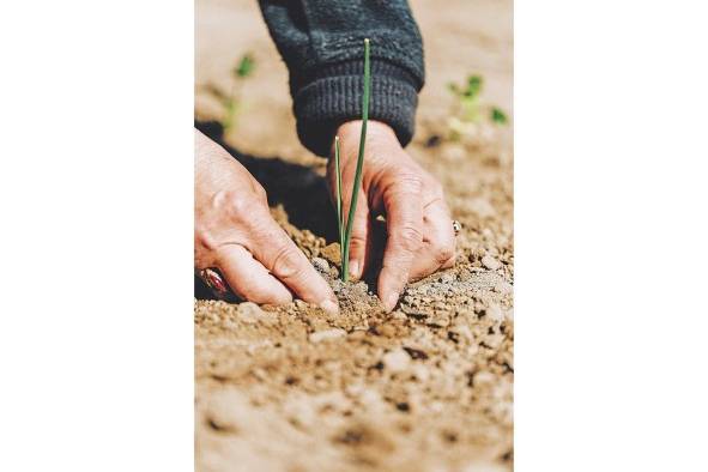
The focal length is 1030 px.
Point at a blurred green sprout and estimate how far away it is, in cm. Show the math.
Location: (234, 91)
Endpoints: (224, 132), (247, 53)
Apparent size = √((247 - 224)² + (132 - 53)²) = 82 px
True size ≈ 8.3 cm
Depth = focal length × true size / apparent size = 1030 × 8.3 / 82 = 104.3 cm
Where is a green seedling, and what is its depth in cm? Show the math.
Location: (358, 175)
Endpoints: (342, 278), (368, 41)
Apparent size = √((368 - 342)² + (278 - 41)²) = 238 px
True size ≈ 16.5 cm
Depth = focal length × true size / apparent size = 1030 × 16.5 / 238 = 71.4 cm
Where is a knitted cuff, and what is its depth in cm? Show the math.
Location: (346, 101)
Endpoints: (295, 110), (419, 89)
Apparent size = √((419 - 295)² + (110 - 89)²) = 126 px
True size ≈ 9.5 cm
Depth = focal length × true size / apparent size = 1030 × 9.5 / 126 = 77.7 cm
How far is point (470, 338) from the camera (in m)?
0.668
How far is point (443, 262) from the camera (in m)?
0.740
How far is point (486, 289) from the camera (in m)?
0.726
